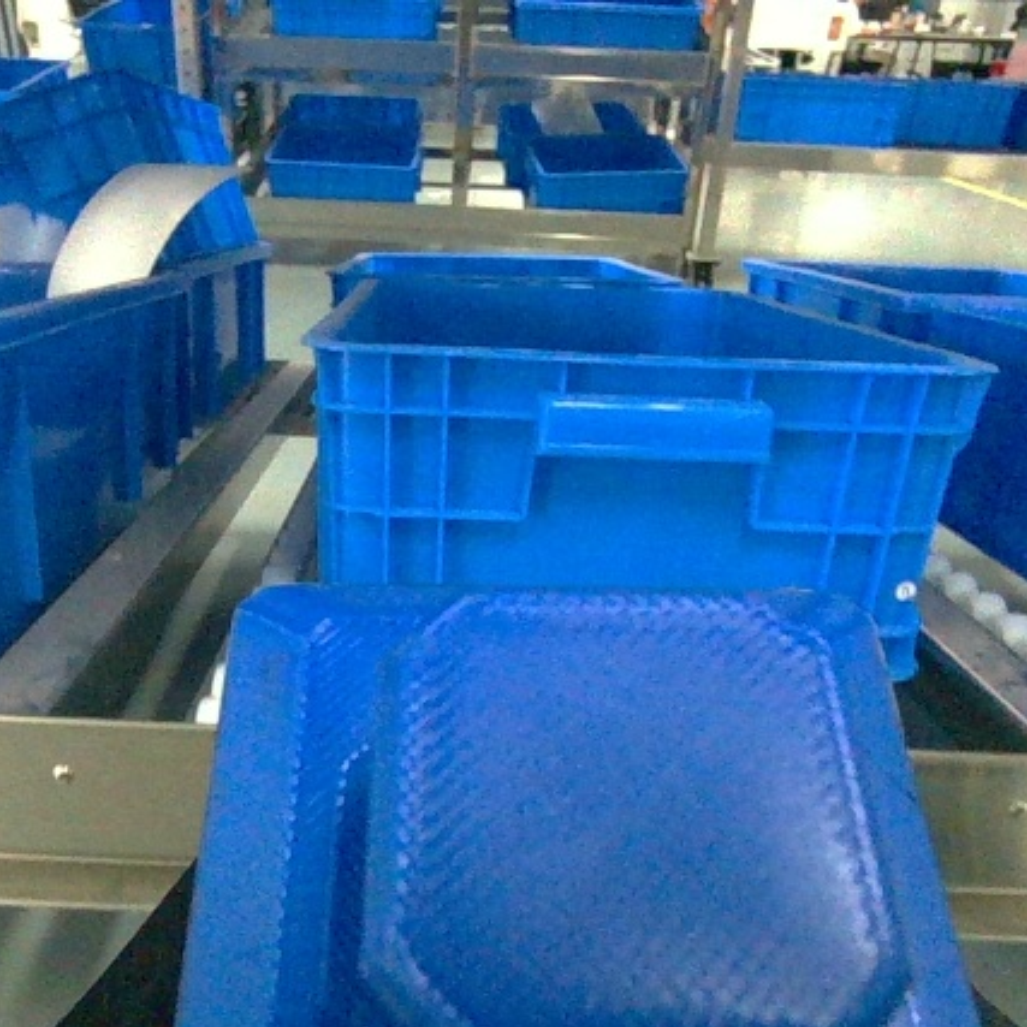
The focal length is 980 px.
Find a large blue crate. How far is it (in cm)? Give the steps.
Location: (523, 434)
Edges: (317, 402), (937, 504)
Apparent size = √((937 − 317)² + (504 − 402)²) = 628 px
Actual size ≈ 29.4 cm
Distance from the camera = focal length × actual size / apparent size = 980 × 29.4 / 628 = 45.9 cm
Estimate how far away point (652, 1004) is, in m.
0.07
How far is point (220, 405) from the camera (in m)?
1.04
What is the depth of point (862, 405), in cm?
42.9
